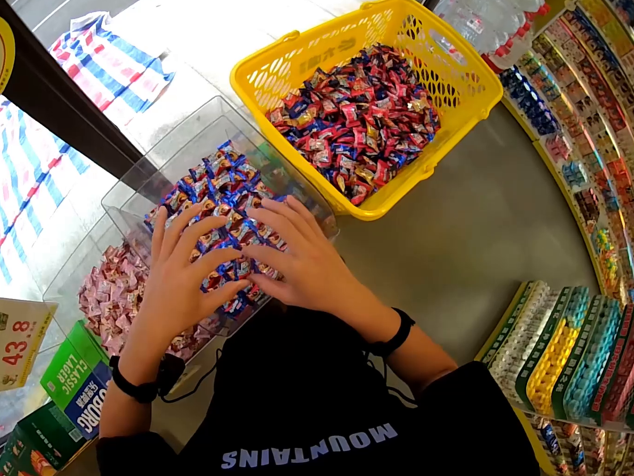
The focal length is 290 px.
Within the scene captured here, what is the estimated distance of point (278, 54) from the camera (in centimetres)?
38.8

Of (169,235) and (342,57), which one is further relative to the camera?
(342,57)

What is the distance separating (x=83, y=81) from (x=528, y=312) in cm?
398.2

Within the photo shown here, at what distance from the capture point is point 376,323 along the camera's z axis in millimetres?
350

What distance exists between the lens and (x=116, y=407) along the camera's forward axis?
249mm

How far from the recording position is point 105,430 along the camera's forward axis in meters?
0.24

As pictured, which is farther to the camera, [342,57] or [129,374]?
[342,57]

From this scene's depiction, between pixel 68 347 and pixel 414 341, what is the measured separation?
790 millimetres

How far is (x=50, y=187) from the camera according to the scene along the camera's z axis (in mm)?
1348

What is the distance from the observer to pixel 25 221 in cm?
130.2

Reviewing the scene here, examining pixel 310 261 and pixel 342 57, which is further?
pixel 342 57

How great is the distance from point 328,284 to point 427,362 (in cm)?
21.1

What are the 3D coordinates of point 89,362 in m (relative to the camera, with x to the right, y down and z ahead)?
(-0.541, 0.299, 0.469)

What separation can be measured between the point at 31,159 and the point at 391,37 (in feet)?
8.71

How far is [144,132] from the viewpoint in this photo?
152.0 cm

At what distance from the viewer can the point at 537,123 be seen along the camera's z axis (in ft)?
7.01

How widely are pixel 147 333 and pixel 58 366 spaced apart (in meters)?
0.57

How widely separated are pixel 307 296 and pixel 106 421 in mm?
339

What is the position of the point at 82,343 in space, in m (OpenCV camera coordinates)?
(-0.549, 0.249, 0.467)

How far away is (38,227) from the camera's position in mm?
1327

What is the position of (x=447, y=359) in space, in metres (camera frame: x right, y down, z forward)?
(0.207, 0.185, 0.378)
